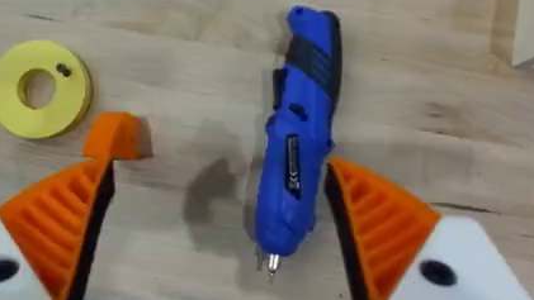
### Set the gripper width for the screwdriver: how wide is it? Answer in mm. Digits only.
54

### How big is the screwdriver along its longest side? Answer in mm. Digits only.
200

### How far back from the lens is the screwdriver? Answer in mm. Digits only.
364

